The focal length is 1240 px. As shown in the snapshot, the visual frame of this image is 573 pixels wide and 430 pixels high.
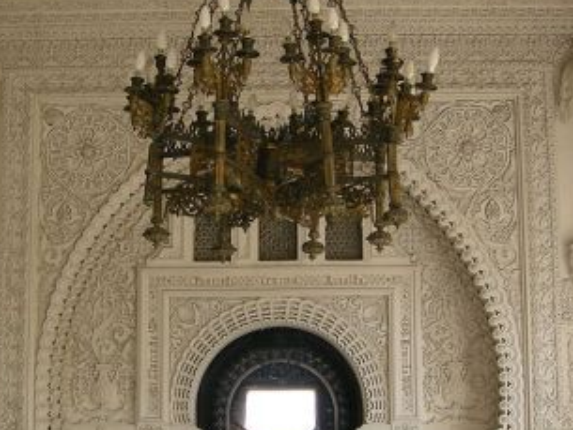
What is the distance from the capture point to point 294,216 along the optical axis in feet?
12.8

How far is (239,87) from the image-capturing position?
3747 mm

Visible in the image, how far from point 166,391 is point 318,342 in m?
4.95

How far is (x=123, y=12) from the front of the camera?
22.2ft

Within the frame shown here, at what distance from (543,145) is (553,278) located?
0.73 m

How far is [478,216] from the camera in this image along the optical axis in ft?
21.9

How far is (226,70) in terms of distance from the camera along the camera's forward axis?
365 cm

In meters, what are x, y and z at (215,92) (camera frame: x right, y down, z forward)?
(-0.21, -0.35, 3.63)

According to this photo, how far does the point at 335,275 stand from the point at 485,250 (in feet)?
2.77

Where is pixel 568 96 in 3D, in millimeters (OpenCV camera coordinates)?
(1485, -621, 6604)

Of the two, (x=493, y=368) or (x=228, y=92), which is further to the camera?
(x=493, y=368)

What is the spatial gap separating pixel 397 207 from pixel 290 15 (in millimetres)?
3211

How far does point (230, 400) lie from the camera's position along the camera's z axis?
1201 cm

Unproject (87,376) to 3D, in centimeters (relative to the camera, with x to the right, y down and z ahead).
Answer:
(-110, 89, 679)

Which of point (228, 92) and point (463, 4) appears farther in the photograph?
point (463, 4)

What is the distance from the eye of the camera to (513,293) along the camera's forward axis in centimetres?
657

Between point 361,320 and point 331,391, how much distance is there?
517cm

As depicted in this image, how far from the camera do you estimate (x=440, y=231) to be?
6.89 meters

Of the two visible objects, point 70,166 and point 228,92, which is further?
point 70,166

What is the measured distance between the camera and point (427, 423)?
6.70m

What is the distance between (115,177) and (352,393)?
5.63 m
